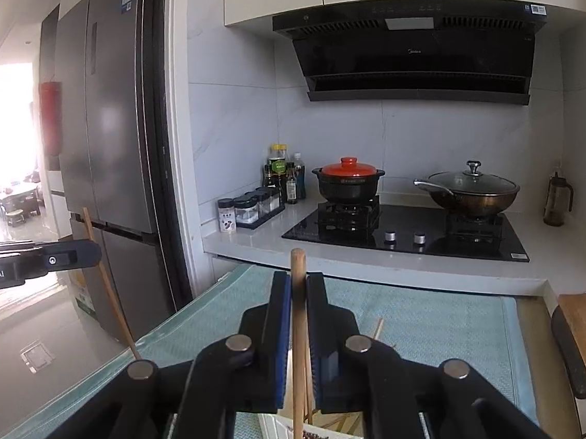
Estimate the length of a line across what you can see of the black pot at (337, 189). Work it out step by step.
True size ≈ 20.0 cm
Opposite edges: (318, 185), (377, 187)
Size in pixels = √((377 - 318)² + (187 - 185)²) = 59 px
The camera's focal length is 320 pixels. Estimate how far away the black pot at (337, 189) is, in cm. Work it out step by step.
Depth = focal length × true size / size in pixels = 320 × 20.0 / 59 = 108.5 cm
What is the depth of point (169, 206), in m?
0.96
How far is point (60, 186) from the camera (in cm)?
197.4
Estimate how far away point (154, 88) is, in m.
0.87
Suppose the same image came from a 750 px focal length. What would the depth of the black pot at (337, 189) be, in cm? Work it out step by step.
Depth = focal length × true size / size in pixels = 750 × 20.0 / 59 = 254.2 cm
